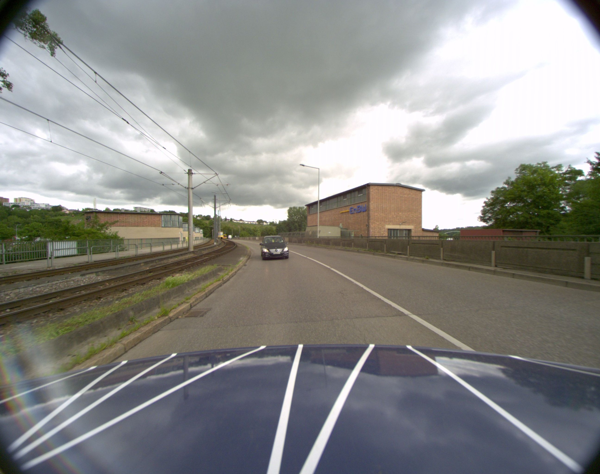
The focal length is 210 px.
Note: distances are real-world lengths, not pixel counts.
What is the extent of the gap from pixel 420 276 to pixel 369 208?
24.4 m

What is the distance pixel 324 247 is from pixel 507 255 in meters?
16.1

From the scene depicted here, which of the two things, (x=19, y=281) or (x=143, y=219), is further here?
(x=143, y=219)

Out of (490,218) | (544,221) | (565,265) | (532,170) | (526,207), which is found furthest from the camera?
(490,218)

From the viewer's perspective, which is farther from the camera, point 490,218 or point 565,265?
point 490,218

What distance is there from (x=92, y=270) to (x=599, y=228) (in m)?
26.9

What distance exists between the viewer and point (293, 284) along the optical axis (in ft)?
24.3

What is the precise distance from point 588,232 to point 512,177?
36.1 metres

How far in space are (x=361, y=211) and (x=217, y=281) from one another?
92.9ft

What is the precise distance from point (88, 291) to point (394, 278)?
9.97 m

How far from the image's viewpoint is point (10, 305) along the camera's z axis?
530 cm

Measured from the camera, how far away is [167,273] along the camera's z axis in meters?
9.38

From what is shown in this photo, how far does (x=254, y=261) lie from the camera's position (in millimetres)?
14242

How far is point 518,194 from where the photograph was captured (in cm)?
3319

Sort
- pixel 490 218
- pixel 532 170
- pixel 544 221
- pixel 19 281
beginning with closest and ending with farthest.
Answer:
pixel 19 281 → pixel 544 221 → pixel 532 170 → pixel 490 218

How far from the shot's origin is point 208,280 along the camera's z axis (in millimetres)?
7183

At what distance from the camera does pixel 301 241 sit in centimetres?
3016

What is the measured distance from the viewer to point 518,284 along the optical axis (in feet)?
19.7

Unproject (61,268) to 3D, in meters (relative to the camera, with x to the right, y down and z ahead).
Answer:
(-12.76, 1.55, 11.22)

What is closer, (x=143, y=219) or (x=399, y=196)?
(x=399, y=196)

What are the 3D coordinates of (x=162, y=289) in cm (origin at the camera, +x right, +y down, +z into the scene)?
(-375, 135, 569)

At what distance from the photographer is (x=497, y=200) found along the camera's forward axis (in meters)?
40.0

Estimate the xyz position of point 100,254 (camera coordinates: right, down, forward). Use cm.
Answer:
(-1682, 128, 1769)
